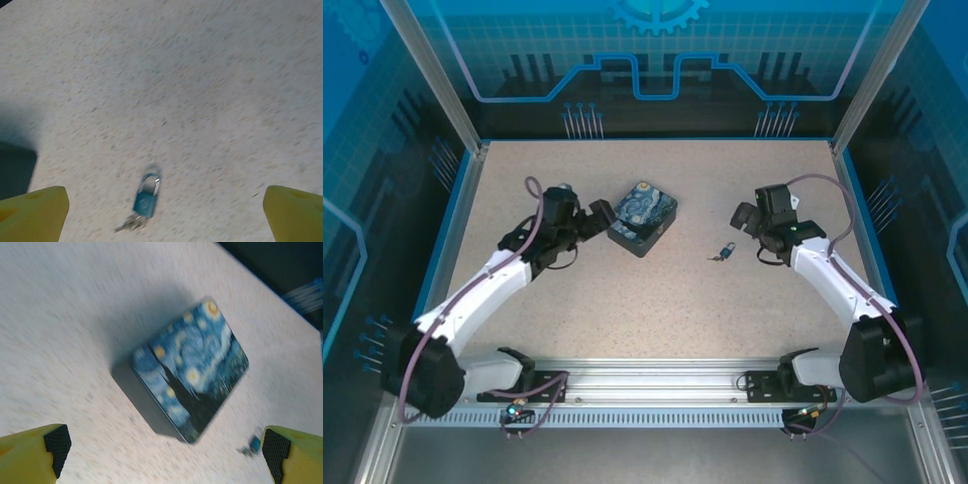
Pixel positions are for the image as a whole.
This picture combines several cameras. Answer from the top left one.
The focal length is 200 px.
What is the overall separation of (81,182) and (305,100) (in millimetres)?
281

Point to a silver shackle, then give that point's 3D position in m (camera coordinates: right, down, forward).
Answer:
[157, 187], at (-0.006, 0.075, 0.230)

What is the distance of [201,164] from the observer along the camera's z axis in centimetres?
22.2

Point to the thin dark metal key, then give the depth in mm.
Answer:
[130,222], 230 mm

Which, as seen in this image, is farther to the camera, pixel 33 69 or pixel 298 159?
pixel 33 69

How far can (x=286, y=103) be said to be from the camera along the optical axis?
0.695 ft

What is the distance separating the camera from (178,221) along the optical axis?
0.711 feet

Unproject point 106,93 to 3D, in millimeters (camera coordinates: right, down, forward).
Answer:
(-77, -40, 273)

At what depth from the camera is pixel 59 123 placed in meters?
0.285

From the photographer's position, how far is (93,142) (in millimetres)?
263

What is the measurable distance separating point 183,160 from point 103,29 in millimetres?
227

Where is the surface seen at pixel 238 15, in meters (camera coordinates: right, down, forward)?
(0.096, -0.135, 0.246)

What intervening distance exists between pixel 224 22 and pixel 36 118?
301mm

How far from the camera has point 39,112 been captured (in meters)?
0.298

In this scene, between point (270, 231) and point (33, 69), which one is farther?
point (33, 69)

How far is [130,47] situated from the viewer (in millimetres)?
278

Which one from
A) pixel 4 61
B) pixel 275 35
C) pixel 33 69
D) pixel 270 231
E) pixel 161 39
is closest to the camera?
pixel 270 231

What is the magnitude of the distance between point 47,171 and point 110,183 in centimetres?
10.0

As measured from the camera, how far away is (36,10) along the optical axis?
345mm
